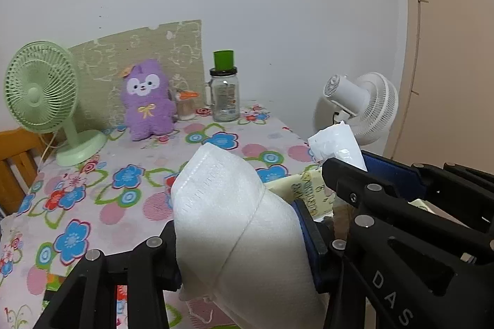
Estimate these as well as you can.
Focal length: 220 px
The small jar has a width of 7.4 centimeters.
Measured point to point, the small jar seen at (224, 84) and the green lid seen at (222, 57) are 7.0 centimeters apart.
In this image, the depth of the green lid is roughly 50.2 centimeters.
